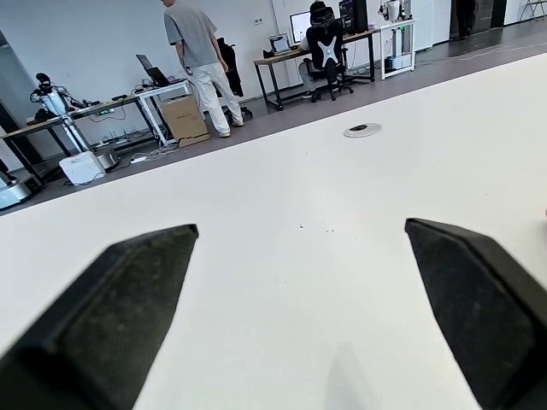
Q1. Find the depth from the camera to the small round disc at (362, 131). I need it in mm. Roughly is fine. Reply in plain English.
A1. The depth is 424 mm.

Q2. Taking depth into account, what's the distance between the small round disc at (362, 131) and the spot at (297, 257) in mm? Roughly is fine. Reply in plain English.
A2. roughly 297 mm

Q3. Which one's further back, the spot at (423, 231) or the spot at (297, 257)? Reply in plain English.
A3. Farther: the spot at (297, 257)

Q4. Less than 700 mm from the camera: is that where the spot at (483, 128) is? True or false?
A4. True.

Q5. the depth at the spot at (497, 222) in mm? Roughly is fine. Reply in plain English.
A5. 200 mm.

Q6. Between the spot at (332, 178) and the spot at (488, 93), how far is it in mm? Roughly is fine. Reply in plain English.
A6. Best guess: 360 mm.

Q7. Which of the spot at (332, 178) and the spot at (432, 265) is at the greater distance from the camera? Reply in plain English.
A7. The spot at (332, 178) is farther.

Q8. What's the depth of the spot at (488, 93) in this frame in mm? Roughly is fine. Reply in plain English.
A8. It's about 445 mm away.

